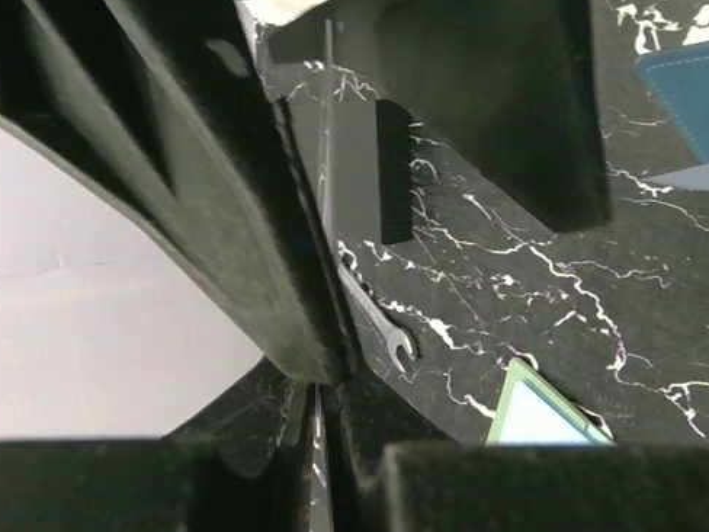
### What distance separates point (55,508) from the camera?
The camera is 31 mm from point (55,508).

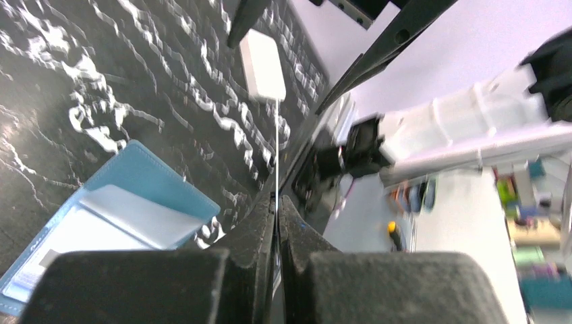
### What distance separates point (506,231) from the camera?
The camera is 2343 mm from point (506,231).

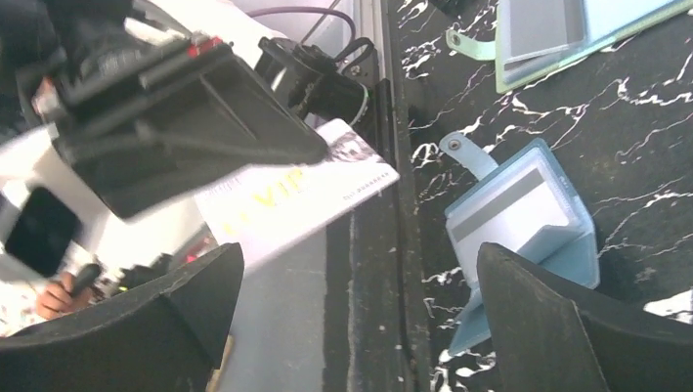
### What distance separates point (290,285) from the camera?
The camera is 577 mm from point (290,285).

